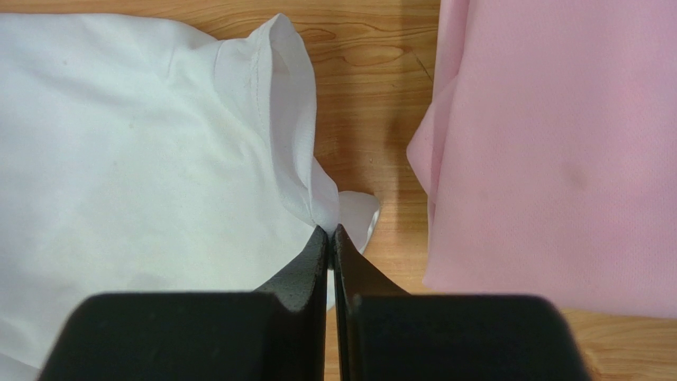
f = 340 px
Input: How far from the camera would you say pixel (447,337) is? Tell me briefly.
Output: Depth: 1.2 in.
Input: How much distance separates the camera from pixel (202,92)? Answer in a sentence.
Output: It's about 10.1 in away.
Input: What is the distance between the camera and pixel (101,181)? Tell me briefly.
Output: Depth: 10.8 in.
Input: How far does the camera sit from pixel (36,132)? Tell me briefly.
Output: About 10.8 in from the camera.
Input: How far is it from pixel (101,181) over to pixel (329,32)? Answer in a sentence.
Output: My estimate is 8.5 in.
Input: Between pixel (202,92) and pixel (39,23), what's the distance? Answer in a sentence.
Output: I'd say 5.7 in.
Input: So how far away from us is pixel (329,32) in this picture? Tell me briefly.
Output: 9.9 in or so.
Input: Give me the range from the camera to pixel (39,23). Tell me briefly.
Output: Somewhere near 10.5 in.
